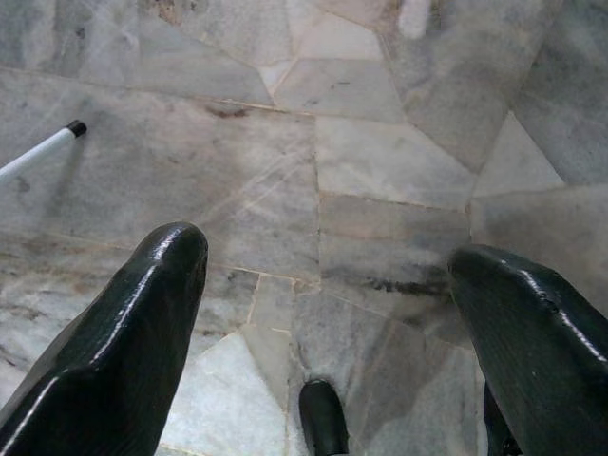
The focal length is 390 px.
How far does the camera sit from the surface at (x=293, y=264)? about 70 cm
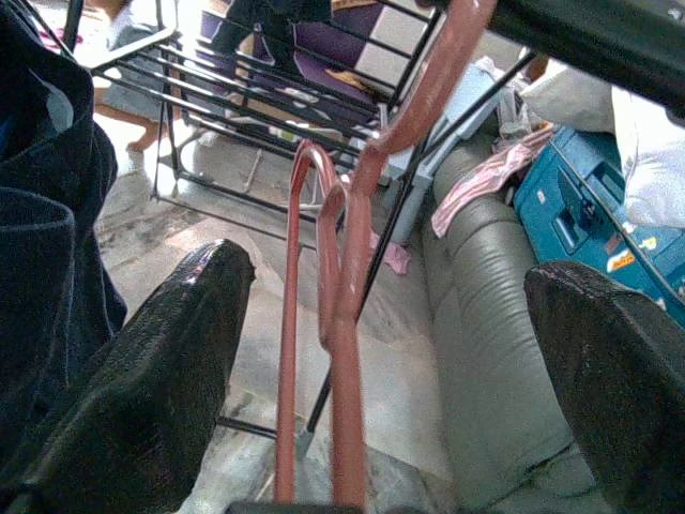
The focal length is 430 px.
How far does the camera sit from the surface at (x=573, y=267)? about 9 cm
